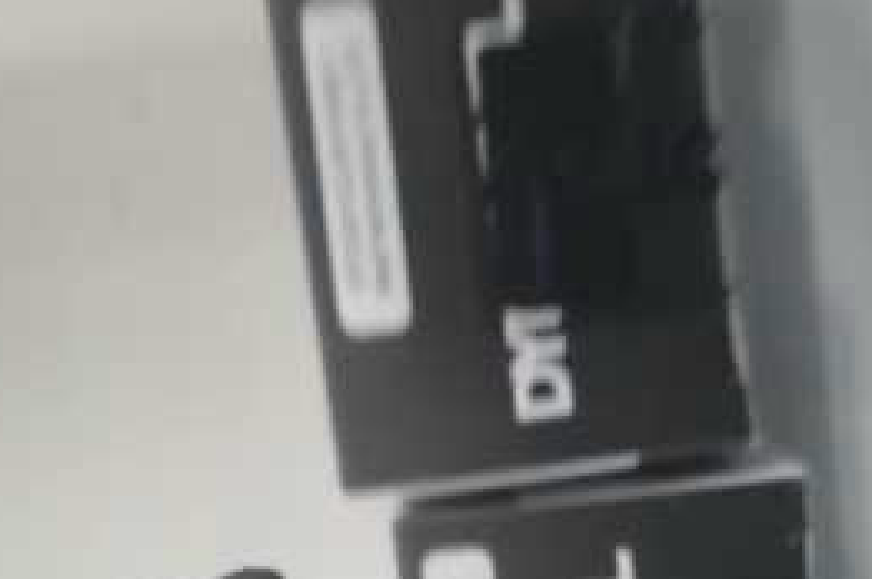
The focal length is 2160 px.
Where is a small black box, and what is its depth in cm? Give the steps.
Pixel: (497, 101)
Edges: (312, 233), (712, 187)
Size in the image = sqrt((712 - 312)**2 + (233 - 187)**2) = 403 px
Actual size ~ 4.5 cm
Distance = focal length * actual size / size in the image = 2160 * 4.5 / 403 = 24.1 cm
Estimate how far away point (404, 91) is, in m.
0.237
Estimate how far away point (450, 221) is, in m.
0.240
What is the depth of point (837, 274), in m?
0.278
